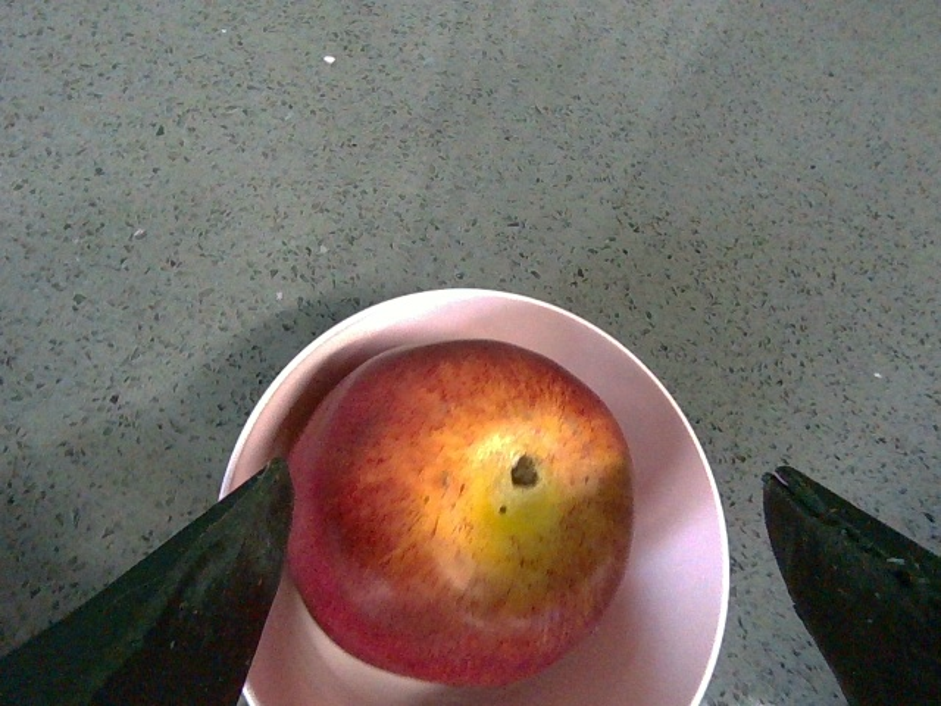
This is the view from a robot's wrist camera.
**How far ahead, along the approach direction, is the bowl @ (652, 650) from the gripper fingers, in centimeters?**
0.7

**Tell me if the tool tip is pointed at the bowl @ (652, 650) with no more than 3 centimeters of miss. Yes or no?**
No

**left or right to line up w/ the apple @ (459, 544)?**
left

